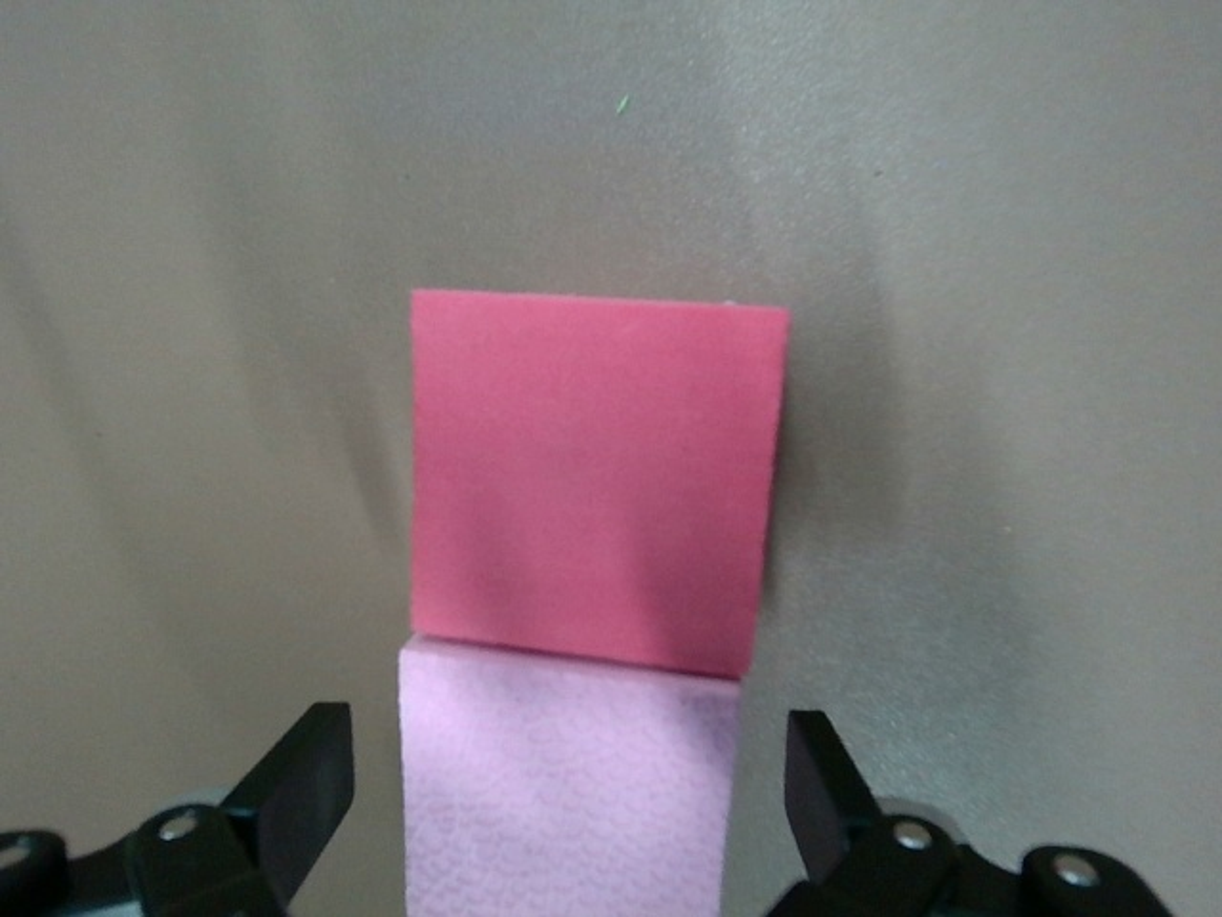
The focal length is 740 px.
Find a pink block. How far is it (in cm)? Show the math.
Position in the image: (596, 434)
Edges: (574, 654), (601, 300)
Apparent size = √((601 − 574)² + (654 − 300)²) = 355 px
Real size ≈ 5.8 cm
Depth = focal length × real size ÷ apparent size = 740 × 5.8 ÷ 355 = 12.1 cm
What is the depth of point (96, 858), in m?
0.105
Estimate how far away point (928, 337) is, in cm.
16.0
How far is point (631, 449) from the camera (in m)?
0.116
